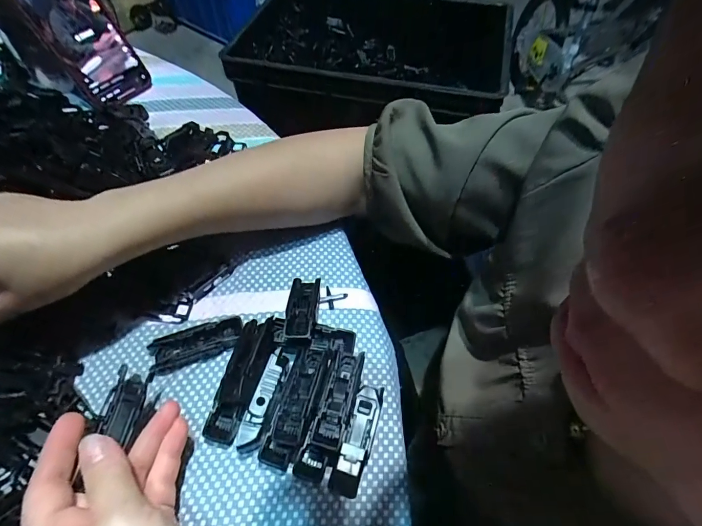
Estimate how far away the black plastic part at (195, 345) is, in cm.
27.9
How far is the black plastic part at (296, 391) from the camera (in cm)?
25.8
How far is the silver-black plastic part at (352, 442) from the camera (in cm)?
24.7
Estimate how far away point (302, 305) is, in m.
0.286
